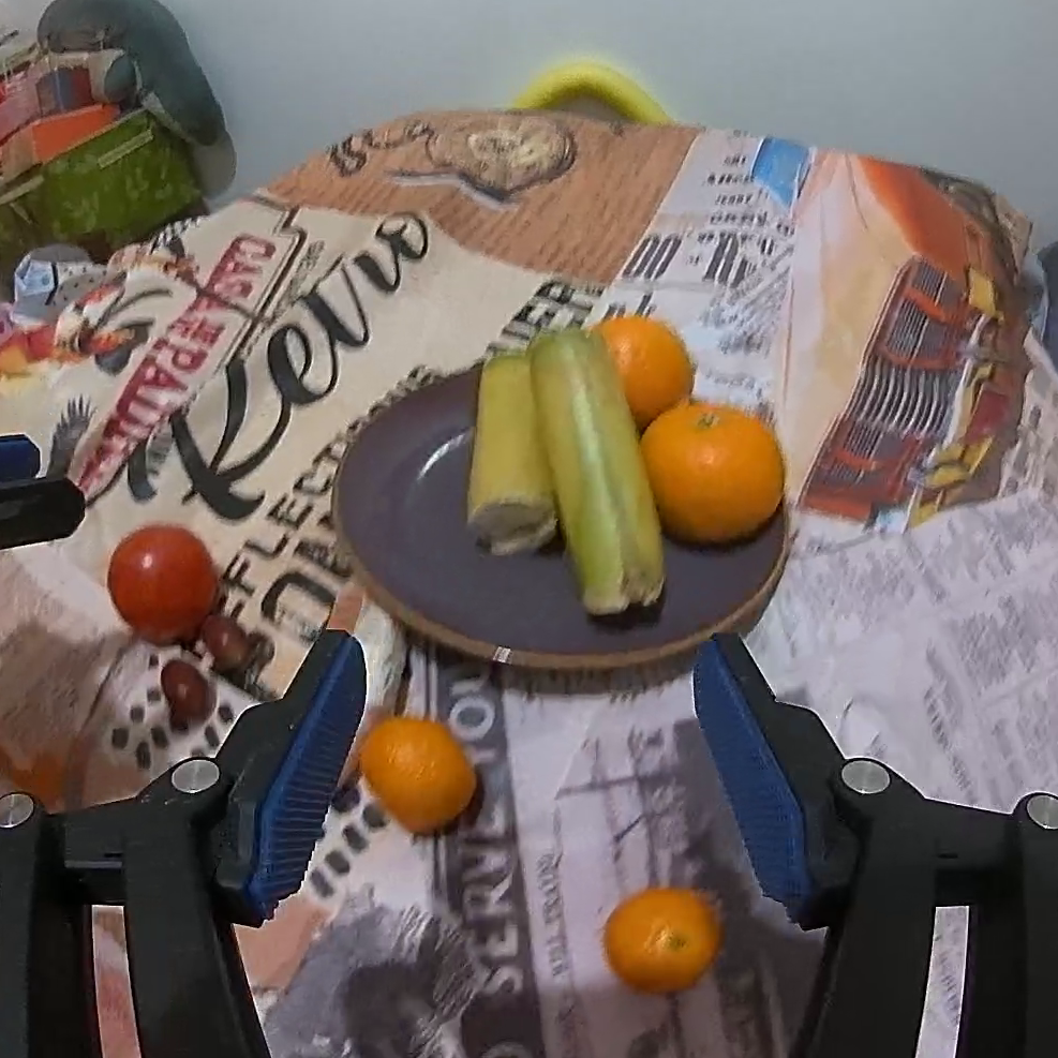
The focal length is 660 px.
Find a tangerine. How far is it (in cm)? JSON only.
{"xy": [714, 459], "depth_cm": 25.1}
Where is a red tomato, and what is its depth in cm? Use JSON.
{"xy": [160, 576], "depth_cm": 23.5}
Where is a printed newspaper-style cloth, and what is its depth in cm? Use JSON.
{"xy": [1006, 647], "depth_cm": 21.5}
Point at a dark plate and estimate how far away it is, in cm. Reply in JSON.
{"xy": [398, 507], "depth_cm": 27.7}
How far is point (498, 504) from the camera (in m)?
0.25
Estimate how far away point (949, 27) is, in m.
0.81
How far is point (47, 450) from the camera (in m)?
0.32
